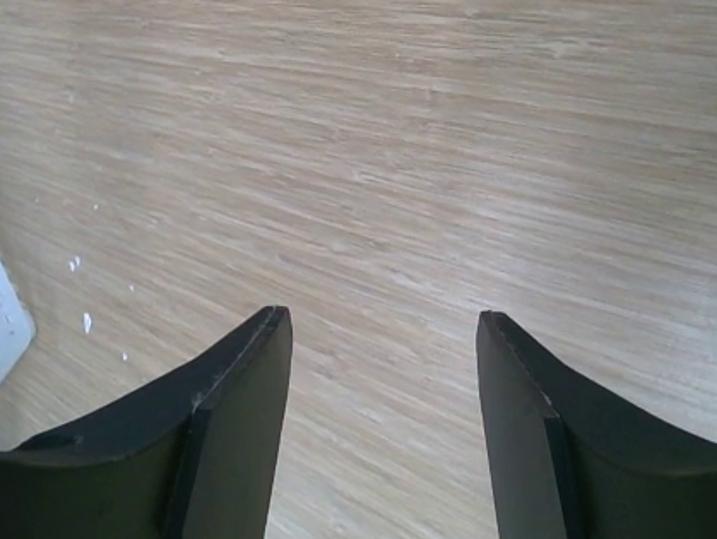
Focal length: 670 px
From the lens, the spot at pixel [314, 127] is about 0.309 m away.
The distance from the camera to the spot at pixel [476, 490] exceeds that to the spot at pixel [558, 267] by 0.047 m.
Looking through the camera, the spot at pixel [86, 382] is about 0.505 m away.
